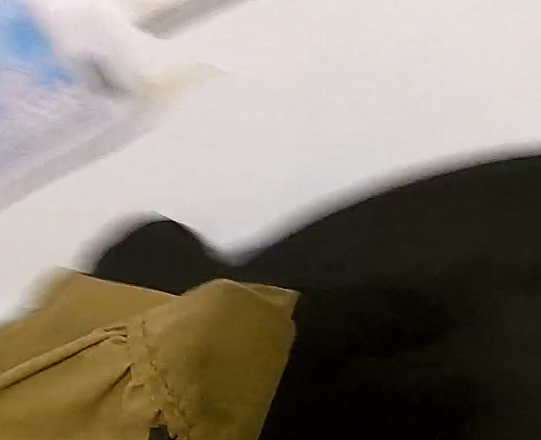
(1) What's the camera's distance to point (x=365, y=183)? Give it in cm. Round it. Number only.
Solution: 25
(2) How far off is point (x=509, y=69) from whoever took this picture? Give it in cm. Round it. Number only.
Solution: 22
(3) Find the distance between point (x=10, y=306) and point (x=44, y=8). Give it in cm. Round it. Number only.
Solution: 23
